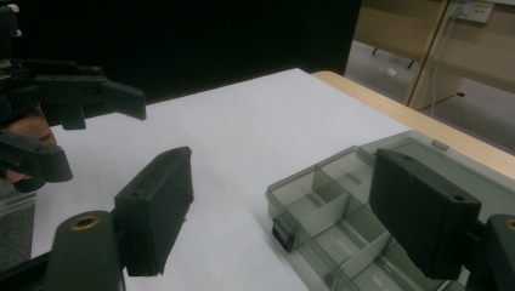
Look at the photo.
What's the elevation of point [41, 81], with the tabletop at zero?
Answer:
Its height is 5.8 inches.
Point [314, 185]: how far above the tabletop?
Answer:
Its height is 0.6 inches.
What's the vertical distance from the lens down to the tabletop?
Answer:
The camera is at 9.1 inches.
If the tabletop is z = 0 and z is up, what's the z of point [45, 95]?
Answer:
It's 5.3 inches up.
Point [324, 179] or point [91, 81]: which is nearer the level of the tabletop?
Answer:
It's point [324, 179].
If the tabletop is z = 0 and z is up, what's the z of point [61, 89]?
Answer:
Its height is 5.5 inches.
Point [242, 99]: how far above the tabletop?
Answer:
It's 0.0 inches up.
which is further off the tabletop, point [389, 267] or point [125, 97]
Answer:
Point [125, 97] is higher.
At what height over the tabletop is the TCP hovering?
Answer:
The drop is 6.2 inches.
